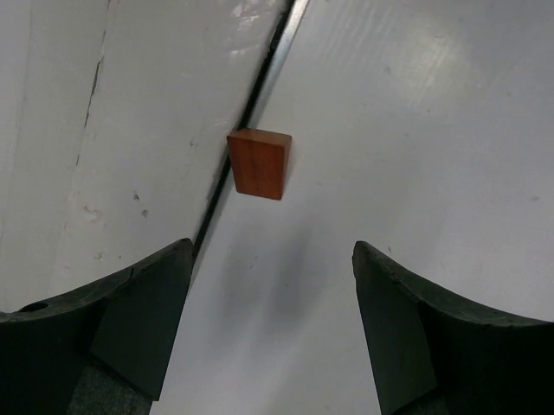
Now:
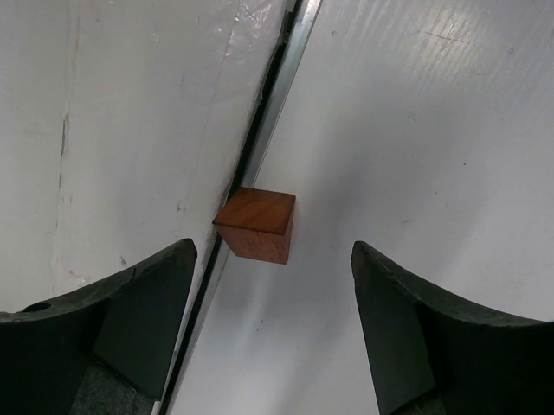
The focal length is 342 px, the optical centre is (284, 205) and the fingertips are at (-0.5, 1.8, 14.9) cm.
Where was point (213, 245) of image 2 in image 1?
[218, 182]
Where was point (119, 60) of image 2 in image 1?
[152, 13]
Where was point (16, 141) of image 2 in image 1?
[49, 86]
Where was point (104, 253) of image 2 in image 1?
[119, 188]
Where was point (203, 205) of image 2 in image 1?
[213, 142]
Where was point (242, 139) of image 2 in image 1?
[251, 84]
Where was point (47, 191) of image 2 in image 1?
[72, 131]
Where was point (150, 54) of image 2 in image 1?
[180, 8]
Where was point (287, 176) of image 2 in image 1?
[286, 120]
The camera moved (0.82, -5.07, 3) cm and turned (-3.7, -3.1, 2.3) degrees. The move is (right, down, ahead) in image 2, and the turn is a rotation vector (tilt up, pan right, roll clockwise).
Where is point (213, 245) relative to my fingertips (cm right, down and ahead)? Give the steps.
Same point in image 1: (218, 182)
Lens distortion: small
With the camera's turn undone = (218, 182) rotated by (3.7, 3.1, -2.3) degrees = (235, 162)
Shift in y = 162 - 245 = -83 px
Pixels from centre = 162 - 205 = -43 px
Depth = (focal length * move down - pixels from centre * move ahead) / shift = (342 * (-5.07) - (-43) * 3) / (-83) = (-1733.94 - (-129)) / (-83) = -1604.94 / (-83) = 19.3 cm
Right of the camera = (x - centre x) * depth / focal length = (213 - 284) * 19.3 / 342 = -4.0 cm
Down from the camera = (y - centre y) * depth / focal length = (245 - 205) * 19.3 / 342 = 2.3 cm
From the fingertips = (right, down, depth) - fingertips = (-4.0, 2.3, 19.3) - (-0.5, 1.8, 14.9) = (-3.5, 0.5, 4.4) cm
Between the fingers? no
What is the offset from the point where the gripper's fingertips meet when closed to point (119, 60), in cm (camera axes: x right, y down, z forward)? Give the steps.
Same point in image 1: (152, 13)
Lens distortion: small
With the camera's turn undone = (152, 13) rotated by (3.7, 3.1, -2.3) degrees = (160, -8)
Shift in y = -8 - 60 = -68 px
Pixels from centre = -8 - 205 = -213 px
Depth = (focal length * move down - pixels from centre * move ahead) / shift = (342 * (-5.07) - (-213) * 3) / (-68) = (-1733.94 - (-639)) / (-68) = -1094.94 / (-68) = 16.1 cm
Right of the camera = (x - centre x) * depth / focal length = (119 - 284) * 16.1 / 342 = -7.8 cm
Down from the camera = (y - centre y) * depth / focal length = (60 - 205) * 16.1 / 342 = -6.8 cm
From the fingertips = (right, down, depth) - fingertips = (-7.8, -6.8, 16.1) - (-0.5, 1.8, 14.9) = (-7.3, -8.6, 1.2) cm
Between the fingers? no
